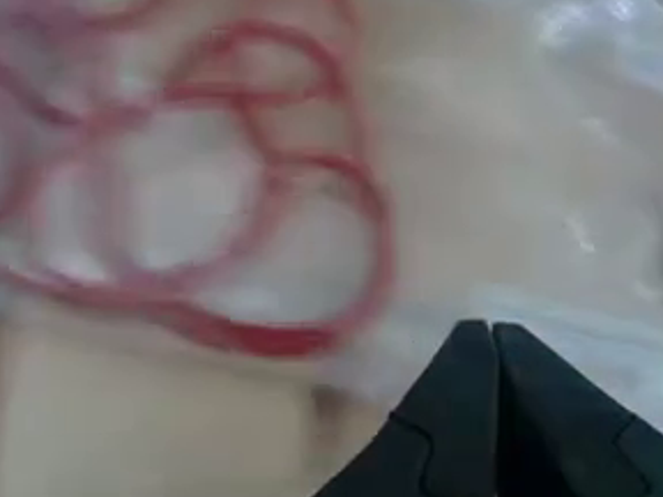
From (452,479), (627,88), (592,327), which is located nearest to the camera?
(452,479)

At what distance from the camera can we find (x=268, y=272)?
0.438ft

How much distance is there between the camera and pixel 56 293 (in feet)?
0.421

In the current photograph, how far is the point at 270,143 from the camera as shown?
0.471ft

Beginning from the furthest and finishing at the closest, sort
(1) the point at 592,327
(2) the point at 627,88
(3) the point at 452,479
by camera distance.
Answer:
1. (2) the point at 627,88
2. (1) the point at 592,327
3. (3) the point at 452,479

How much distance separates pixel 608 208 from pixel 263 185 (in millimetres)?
69

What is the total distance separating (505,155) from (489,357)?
69mm

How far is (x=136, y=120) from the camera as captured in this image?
0.467 feet

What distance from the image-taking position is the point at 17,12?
0.487 feet

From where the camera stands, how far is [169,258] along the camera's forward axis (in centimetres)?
13.3

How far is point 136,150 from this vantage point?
0.459 feet

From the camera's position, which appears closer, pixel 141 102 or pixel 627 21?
pixel 141 102

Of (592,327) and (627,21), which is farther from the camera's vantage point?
(627,21)

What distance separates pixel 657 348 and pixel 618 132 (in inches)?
1.88

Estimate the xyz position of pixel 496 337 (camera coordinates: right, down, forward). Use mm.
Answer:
(22, 12, 98)

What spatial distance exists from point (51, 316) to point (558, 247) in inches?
3.58

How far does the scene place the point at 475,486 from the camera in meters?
0.060

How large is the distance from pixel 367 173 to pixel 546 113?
1.67 inches

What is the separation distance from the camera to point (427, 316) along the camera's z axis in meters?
0.134

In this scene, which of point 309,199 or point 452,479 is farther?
point 309,199

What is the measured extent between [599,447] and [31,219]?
0.338ft

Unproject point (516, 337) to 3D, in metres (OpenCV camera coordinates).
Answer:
(0.025, 0.012, 0.098)

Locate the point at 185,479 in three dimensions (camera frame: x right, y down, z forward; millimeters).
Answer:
(-22, 36, 119)
